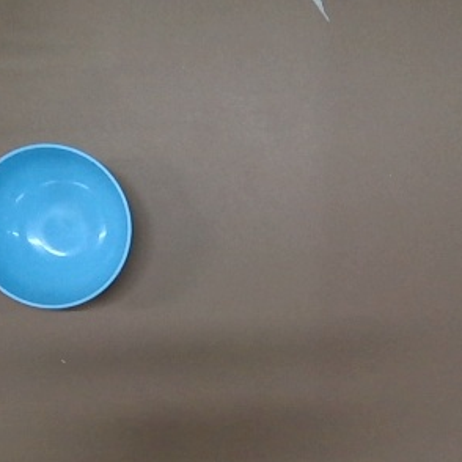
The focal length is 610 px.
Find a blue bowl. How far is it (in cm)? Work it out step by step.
Position in the image: (49, 214)
Edges: (49, 145), (49, 308)
Apparent span = 308 - 145 = 163 px
Actual span ~ 13.7 cm
Depth = focal length * actual span / apparent span = 610 * 13.7 / 163 = 51.3 cm
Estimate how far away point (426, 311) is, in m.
0.570
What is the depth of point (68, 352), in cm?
57.0
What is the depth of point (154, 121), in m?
0.544
